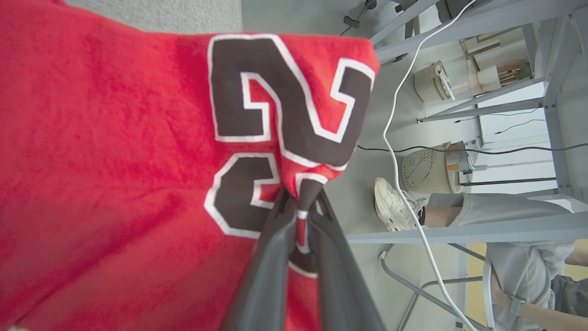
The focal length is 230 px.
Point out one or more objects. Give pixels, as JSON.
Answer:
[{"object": "garment", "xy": [115, 138]}]

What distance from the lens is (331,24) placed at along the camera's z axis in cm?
119.4
